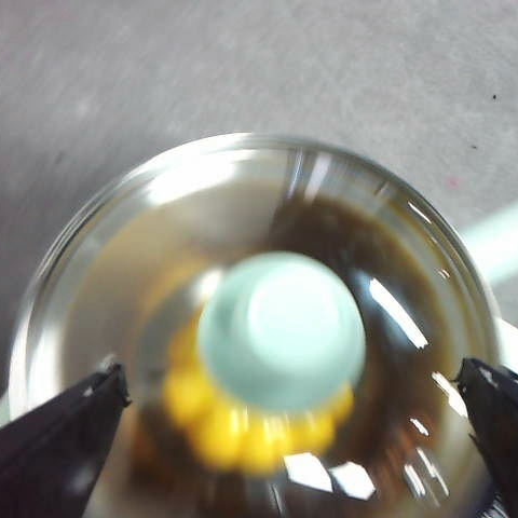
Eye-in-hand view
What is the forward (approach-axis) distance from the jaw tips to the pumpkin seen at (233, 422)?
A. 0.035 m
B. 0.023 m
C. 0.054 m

B

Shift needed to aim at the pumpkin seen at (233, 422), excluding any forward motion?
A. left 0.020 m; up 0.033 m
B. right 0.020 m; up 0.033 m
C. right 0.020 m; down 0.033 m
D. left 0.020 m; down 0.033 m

D

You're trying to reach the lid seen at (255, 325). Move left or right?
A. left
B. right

A

